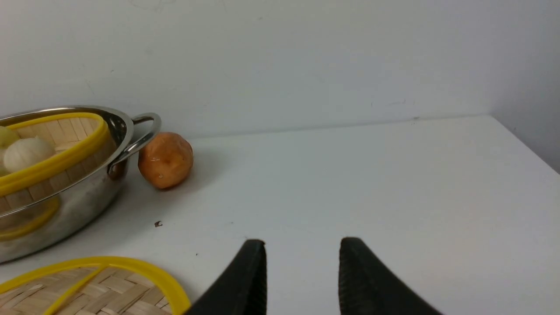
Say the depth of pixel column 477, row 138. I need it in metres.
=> About 0.497 metres.
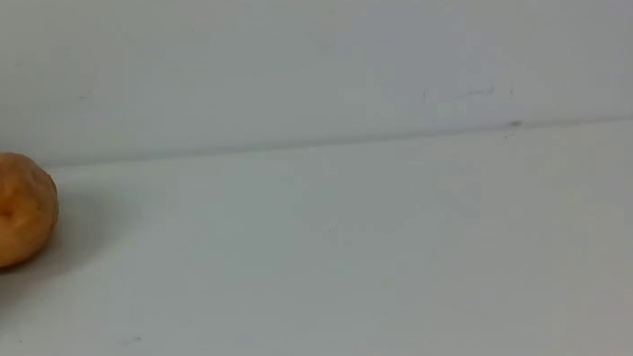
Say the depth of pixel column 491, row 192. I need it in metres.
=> About 0.497 metres.
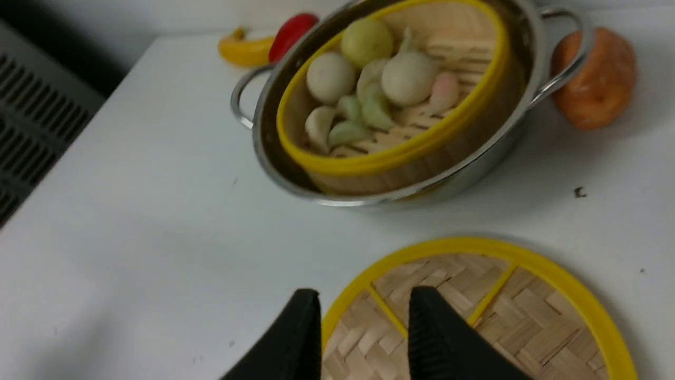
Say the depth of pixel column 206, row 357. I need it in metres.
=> About 0.422 metres.
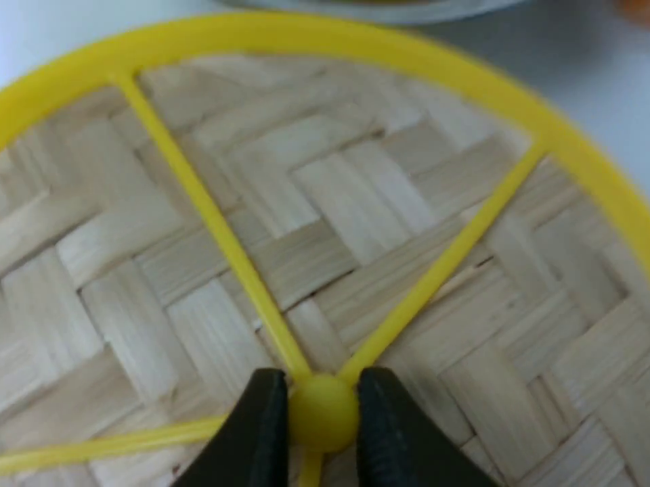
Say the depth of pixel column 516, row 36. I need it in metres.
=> About 0.271 metres.
